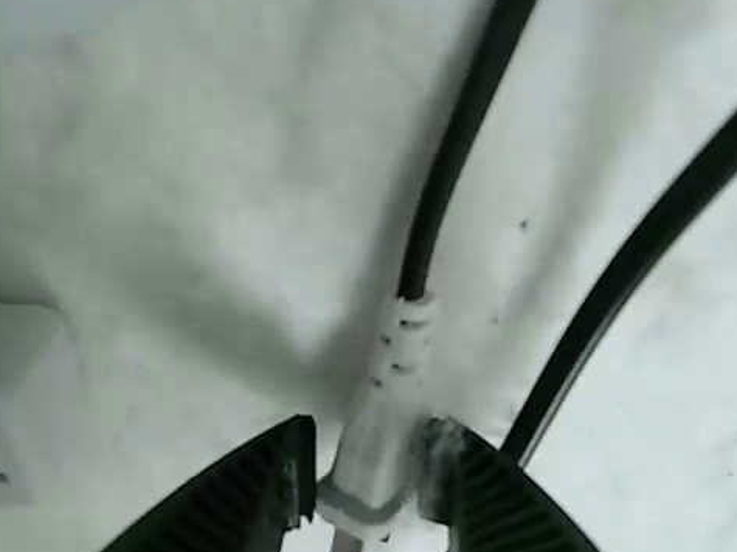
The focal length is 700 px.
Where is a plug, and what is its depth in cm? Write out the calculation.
Position in the image: (368, 487)
Endpoints: (346, 421), (412, 446)
Apparent size = √((412 − 346)² + (446 − 421)²) = 71 px
Actual size ≈ 1.2 cm
Distance = focal length × actual size ÷ apparent size = 700 × 1.2 ÷ 71 = 11.8 cm
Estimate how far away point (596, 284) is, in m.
0.104
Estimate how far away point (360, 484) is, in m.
0.124
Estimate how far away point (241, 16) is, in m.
0.093
